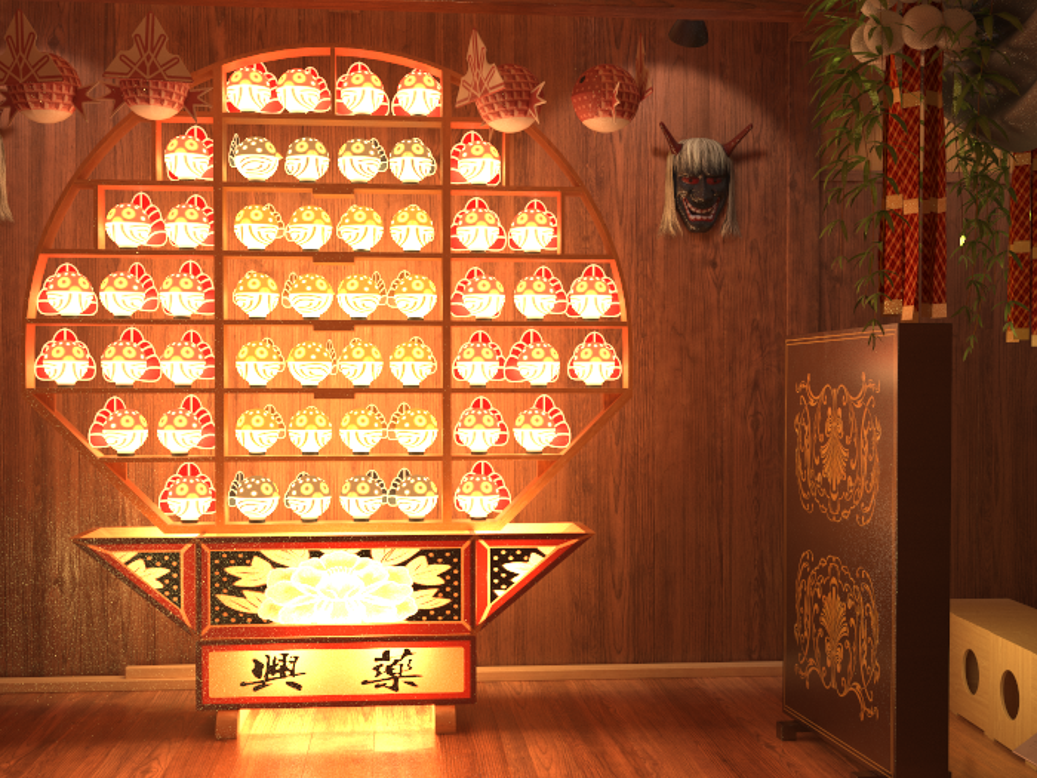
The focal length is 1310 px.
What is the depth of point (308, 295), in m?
4.21
